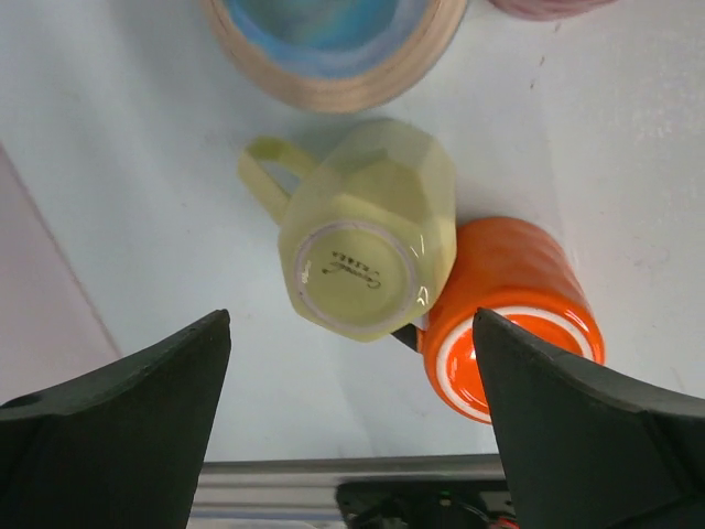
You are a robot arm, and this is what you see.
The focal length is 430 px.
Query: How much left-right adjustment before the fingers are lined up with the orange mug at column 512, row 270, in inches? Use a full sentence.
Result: Measured left/right from the fingertips, the orange mug at column 512, row 270 sits 2.9 in right.
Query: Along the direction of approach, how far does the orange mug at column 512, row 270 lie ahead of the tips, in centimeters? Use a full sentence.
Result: In the pointing direction, the distance still to close between the jaws and the orange mug at column 512, row 270 is 4.2 cm.
